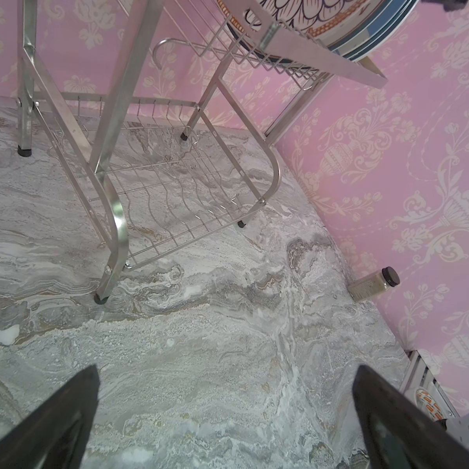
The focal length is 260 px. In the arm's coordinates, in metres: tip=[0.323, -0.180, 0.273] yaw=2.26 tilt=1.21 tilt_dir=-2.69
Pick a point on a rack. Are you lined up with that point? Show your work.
Rack: pixel (159, 192)
Going straight down, the gripper lands at: (83, 430)
Offset right in the picture ≈ 0.027 m
Offset up in the picture ≈ 0.330 m
Picture right, in the arm's axes = (cos(yaw), sin(yaw)) = (cos(2.26), sin(2.26)) = (-0.636, 0.772)
Picture up, in the arm's axes = (-sin(yaw), cos(yaw)) = (-0.772, -0.636)
Move = offset right × picture right + offset up × picture up = 0.027 × (-0.636, 0.772) + 0.330 × (-0.772, -0.636) = (-0.272, -0.189) m
Goal = tip + move = (0.323, -0.180) + (-0.272, -0.189) = (0.051, -0.369) m
Length of the move = √((-0.272)² + (-0.189)²) = 0.331 m
Lined up (within 0.02 m)? 0.331 ≥ 0.02, so no
